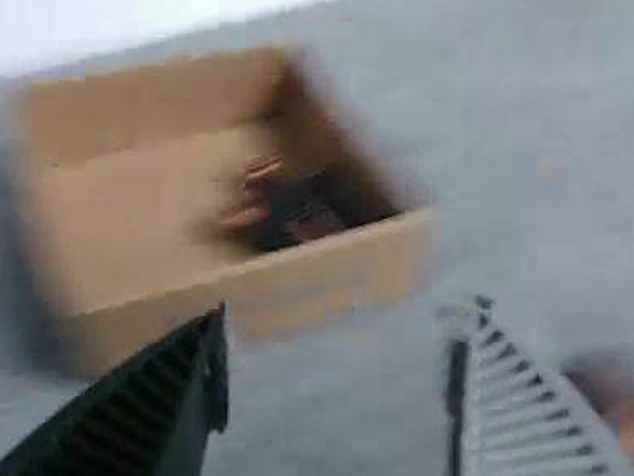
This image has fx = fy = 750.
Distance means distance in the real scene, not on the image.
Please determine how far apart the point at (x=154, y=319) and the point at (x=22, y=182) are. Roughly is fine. 14 centimeters
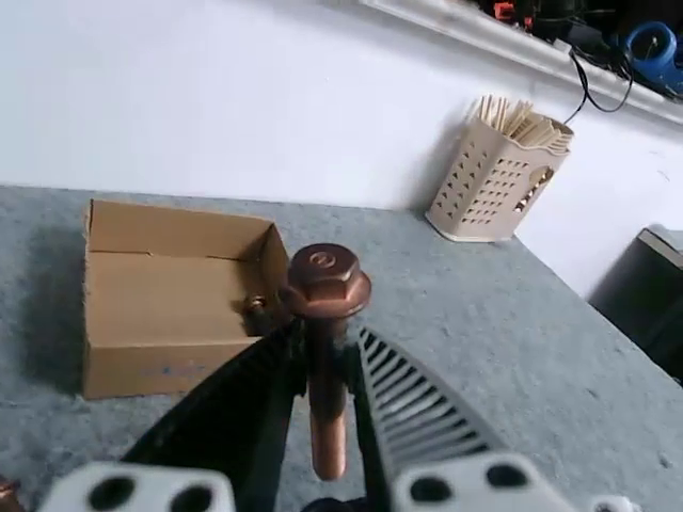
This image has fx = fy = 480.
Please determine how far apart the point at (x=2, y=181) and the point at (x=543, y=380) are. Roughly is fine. 57 centimeters
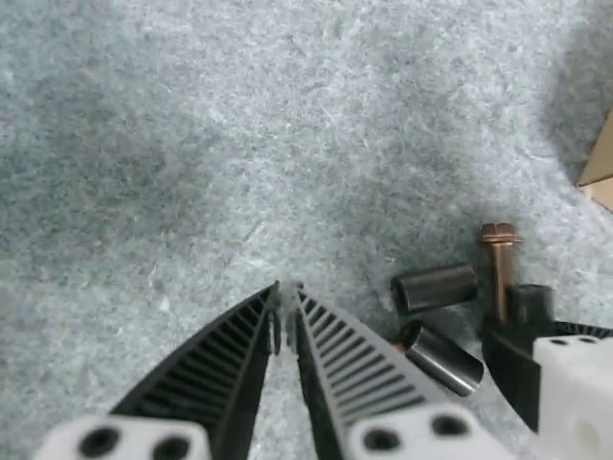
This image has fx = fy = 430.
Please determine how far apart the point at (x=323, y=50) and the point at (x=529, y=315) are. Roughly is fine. 15 centimeters
